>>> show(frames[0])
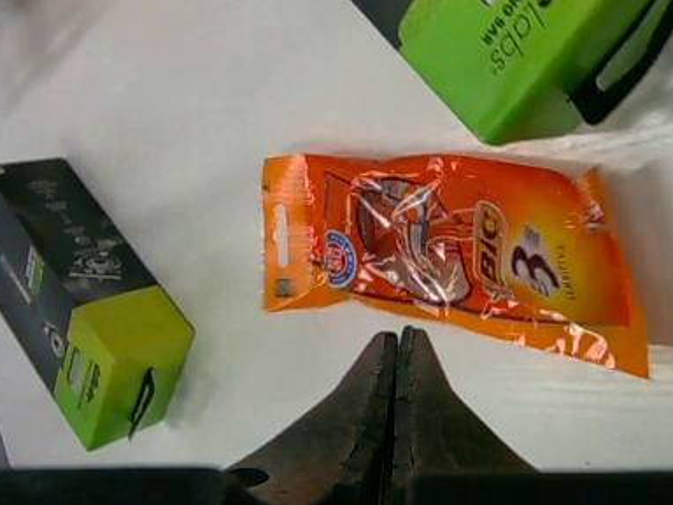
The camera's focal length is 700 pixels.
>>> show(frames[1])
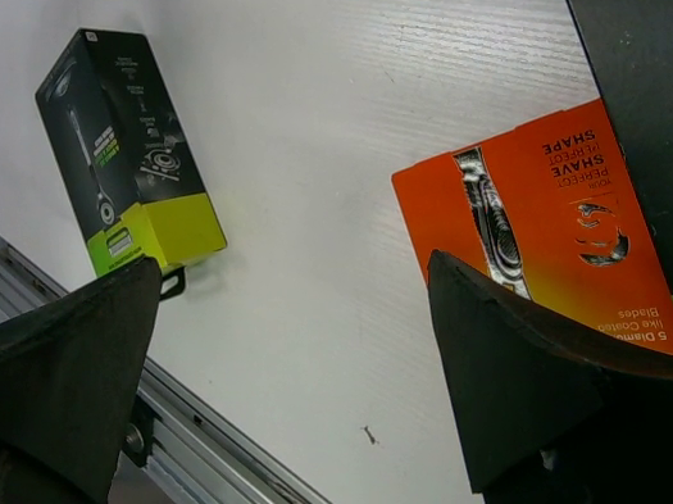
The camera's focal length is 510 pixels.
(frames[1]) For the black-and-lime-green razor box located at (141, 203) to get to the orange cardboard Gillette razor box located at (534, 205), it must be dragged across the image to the right.
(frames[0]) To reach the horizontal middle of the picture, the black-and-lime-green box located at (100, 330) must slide right.
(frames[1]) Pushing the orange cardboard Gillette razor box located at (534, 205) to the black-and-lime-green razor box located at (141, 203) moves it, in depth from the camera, farther
